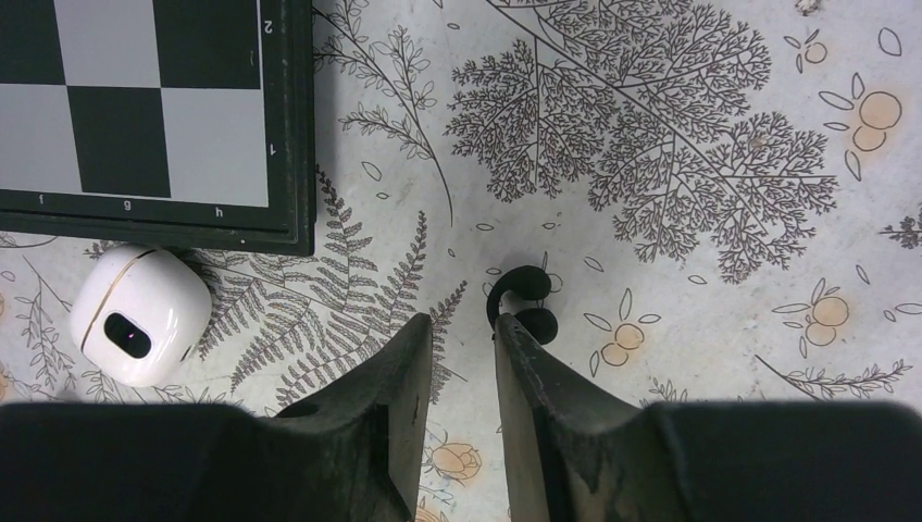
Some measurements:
Is the white rounded pod seen at (x=139, y=313) on the gripper's line, within 2 inches?
Answer: no
If I'm looking through this camera, how far away is the white rounded pod seen at (x=139, y=313)? No need to be exact.
Answer: I'd estimate 7 inches.
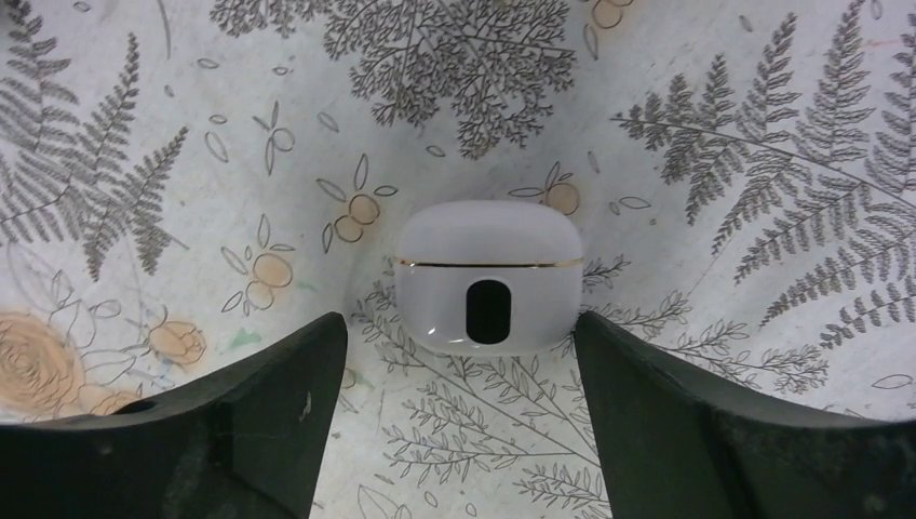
If I'm looking through this camera, how far away is the white charging case seen at (x=488, y=276)? No need to be exact.
Answer: I'd estimate 5 inches.
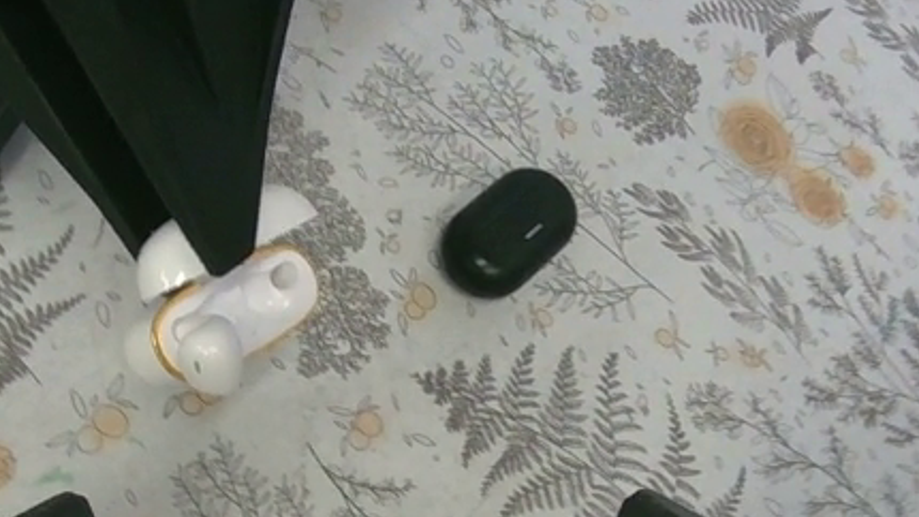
If I'm looking through this camera, how far away is the case seen at (x=236, y=319)? No need to be exact.
Answer: I'd estimate 9 inches.
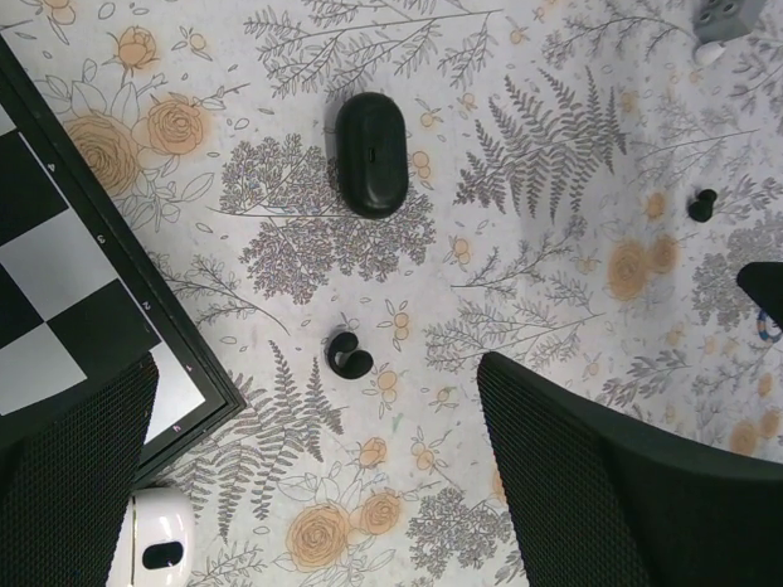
If I'm looking through this camera, how far away is the small grey block seen at (x=728, y=10)? No need to be exact.
Answer: I'd estimate 15 inches.
